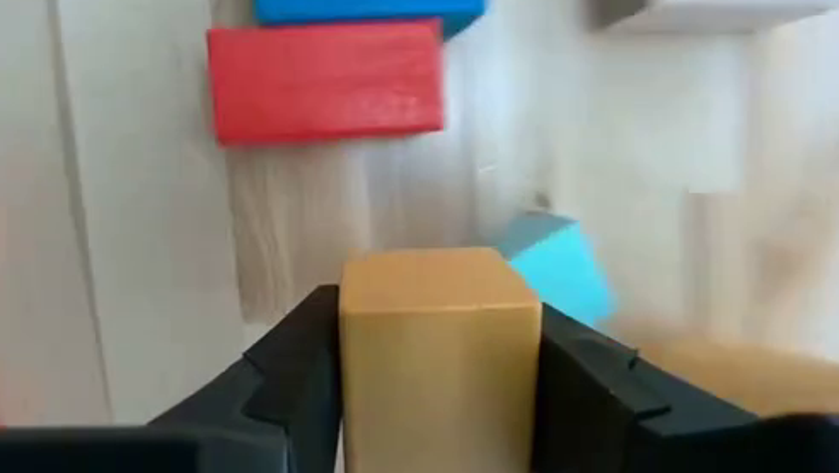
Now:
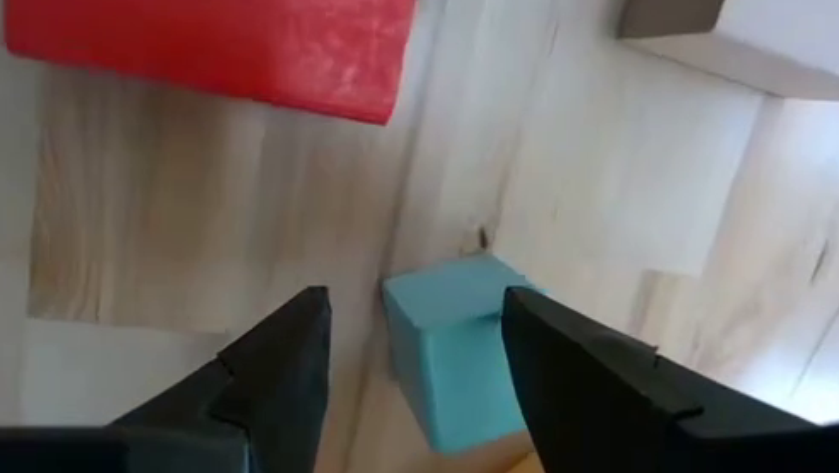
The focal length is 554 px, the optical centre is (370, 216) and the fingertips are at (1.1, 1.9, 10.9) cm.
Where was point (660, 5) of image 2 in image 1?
out of view
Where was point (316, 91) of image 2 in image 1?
[394, 118]
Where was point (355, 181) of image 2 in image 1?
[437, 177]
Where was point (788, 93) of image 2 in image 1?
[753, 28]
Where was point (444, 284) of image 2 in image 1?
[519, 235]
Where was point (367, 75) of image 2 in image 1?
[422, 101]
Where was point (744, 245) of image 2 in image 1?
[770, 155]
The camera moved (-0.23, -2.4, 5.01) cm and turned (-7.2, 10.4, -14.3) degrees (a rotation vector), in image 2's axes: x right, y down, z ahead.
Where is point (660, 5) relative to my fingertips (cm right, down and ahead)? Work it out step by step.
Same point in image 1: out of view, so can't triangulate
Estimated depth ≈ 12.1 cm
Right of the camera = (x - centre x) * depth / focal length = (660 - 370) * 12.1 / 554 = 6.3 cm
Down from the camera = (y - centre y) * depth / focal length = (5 - 216) * 12.1 / 554 = -4.6 cm
From the fingertips = (right, down, depth) - fingertips = (6.3, -4.6, 12.1) - (1.1, 1.9, 10.9) = (5.2, -6.5, 1.2) cm
Would the fingertips close on that exact spot? no
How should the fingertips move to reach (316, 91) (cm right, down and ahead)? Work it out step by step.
Same point in image 1: (394, 118)
Lens distortion: small
Corrected for the turn = (394, 118) rotated by (7.2, -10.4, 14.3) degrees = (326, 41)
Parallax in y = 41 - 91 = -50 px
Pixels from centre = 41 - 216 = -175 px
Depth = (focal length * move down - pixels from centre * move ahead) / parallax = (554 * (-2.4) - (-175) * 5.01) / (-50) = (-1329.6 - (-876.75)) / (-50) = -452.85 / (-50) = 9.1 cm
Right of the camera = (x - centre x) * depth / focal length = (316 - 370) * 9.1 / 554 = -0.9 cm
Down from the camera = (y - centre y) * depth / focal length = (91 - 216) * 9.1 / 554 = -2.1 cm
From the fingertips = (right, down, depth) - fingertips = (-0.9, -2.1, 9.1) - (1.1, 1.9, 10.9) = (-2.0, -4.0, -1.8) cm
Would the fingertips close on that exact spot? no
